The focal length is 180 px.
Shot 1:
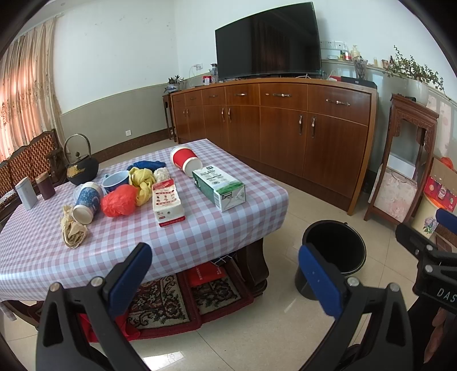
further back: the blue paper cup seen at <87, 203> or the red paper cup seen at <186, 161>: the red paper cup
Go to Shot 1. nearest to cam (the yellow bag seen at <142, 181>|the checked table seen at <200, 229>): the checked table
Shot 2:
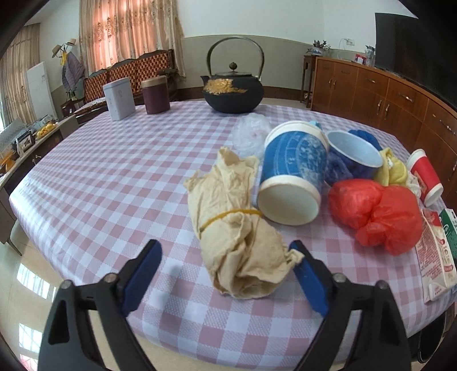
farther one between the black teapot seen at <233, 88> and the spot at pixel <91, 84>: the spot at pixel <91, 84>
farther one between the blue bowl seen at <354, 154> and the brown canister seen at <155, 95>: the brown canister
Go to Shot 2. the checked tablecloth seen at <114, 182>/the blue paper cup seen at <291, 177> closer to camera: the blue paper cup
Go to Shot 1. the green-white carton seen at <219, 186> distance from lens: 316 millimeters
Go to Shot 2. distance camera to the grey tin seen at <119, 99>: 391 millimeters
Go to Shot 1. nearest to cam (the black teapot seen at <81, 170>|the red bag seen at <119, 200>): the red bag
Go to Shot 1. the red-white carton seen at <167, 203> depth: 294 millimeters
